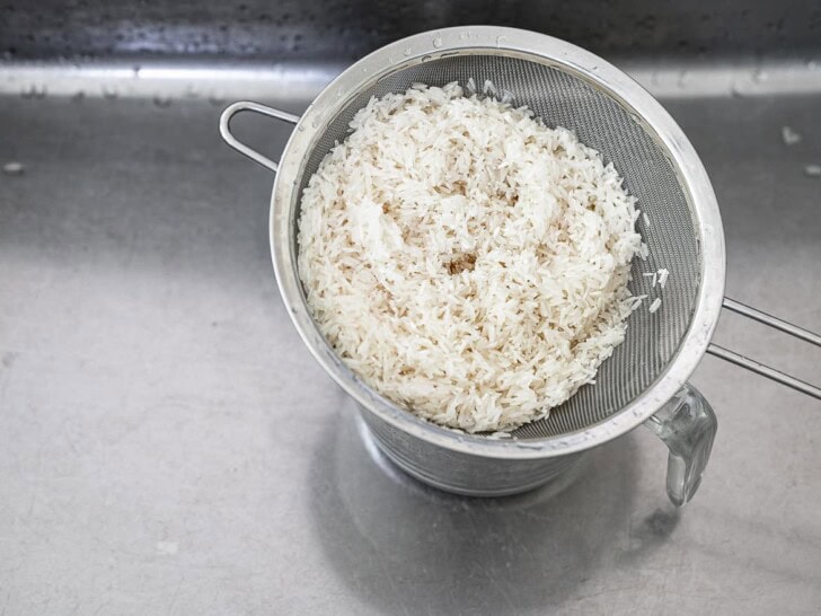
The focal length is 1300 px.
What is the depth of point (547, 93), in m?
0.639
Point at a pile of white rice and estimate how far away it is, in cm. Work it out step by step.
Pixel: (468, 258)
Edges: (340, 143), (593, 377)
Size in the image = sqrt((593 - 340)^2 + (377 - 143)^2) = 345 px
True size ≈ 16.0 cm
Distance from the camera = focal length * true size / size in the image = 1300 * 16.0 / 345 = 60.3 cm
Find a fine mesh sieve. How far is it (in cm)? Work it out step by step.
Pixel: (639, 181)
Edges: (470, 55), (677, 346)
Size in the image = sqrt((677 - 470)^2 + (346 - 55)^2) = 357 px
True size ≈ 17.1 cm
Distance from the camera = focal length * true size / size in the image = 1300 * 17.1 / 357 = 62.3 cm
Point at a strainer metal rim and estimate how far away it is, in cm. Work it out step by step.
Pixel: (598, 80)
Edges: (303, 117), (709, 337)
Size in the image = sqrt((709 - 303)^2 + (337 - 117)^2) = 462 px
True size ≈ 21.0 cm
Distance from the camera = focal length * true size / size in the image = 1300 * 21.0 / 462 = 59.1 cm
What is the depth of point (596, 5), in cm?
77.1
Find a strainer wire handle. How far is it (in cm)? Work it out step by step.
Pixel: (238, 142)
Edges: (228, 106), (279, 168)
Size in the image = sqrt((279 - 228)^2 + (168 - 106)^2) = 80 px
True size ≈ 3.8 cm
Distance from the camera = focal length * true size / size in the image = 1300 * 3.8 / 80 = 61.8 cm
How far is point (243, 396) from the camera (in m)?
0.696
